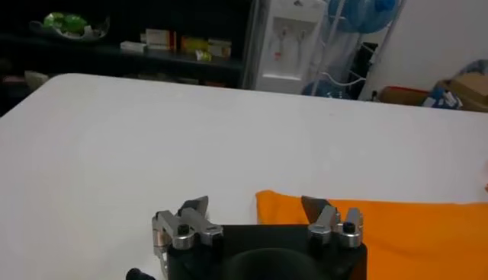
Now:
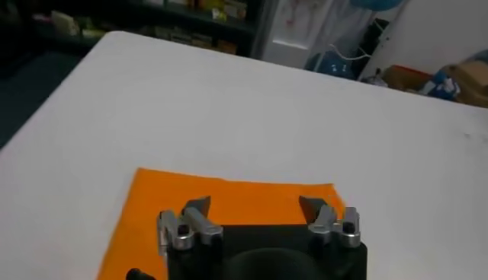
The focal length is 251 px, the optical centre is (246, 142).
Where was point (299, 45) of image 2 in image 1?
[290, 76]
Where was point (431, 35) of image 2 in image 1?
[419, 52]
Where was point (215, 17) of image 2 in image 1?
[199, 58]
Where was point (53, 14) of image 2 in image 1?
[26, 74]
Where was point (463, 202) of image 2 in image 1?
out of view
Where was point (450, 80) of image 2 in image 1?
[449, 93]
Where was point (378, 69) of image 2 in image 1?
[374, 92]
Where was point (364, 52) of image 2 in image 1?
[359, 76]
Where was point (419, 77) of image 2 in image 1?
[416, 96]
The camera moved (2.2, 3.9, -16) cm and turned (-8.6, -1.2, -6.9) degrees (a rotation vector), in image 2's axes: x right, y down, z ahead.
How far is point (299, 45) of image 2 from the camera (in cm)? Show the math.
Same point in image 1: (290, 76)
Lens distortion: small
Without the rotation = (290, 76) rotated by (8.6, 1.2, 6.9) degrees = (308, 40)
Parallax in x = 308 - 299 = 9 px, too small to triangulate
Depth ≈ 158.2 cm
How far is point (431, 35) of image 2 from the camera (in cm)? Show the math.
Same point in image 1: (419, 52)
Lens distortion: small
Without the rotation = (419, 52) rotated by (8.6, 1.2, 6.9) degrees = (451, 29)
Parallax in x = 451 - 431 = 20 px
Pixels from centre = 451 - 246 = 205 px
Depth = (focal length · move right - pixels from centre · move ahead) / parallax = (251 · 2.2 - 205 · (-16)) / 20 = (552.2 - (-3280)) / 20 = 3832.2 / 20 = 191.6 cm
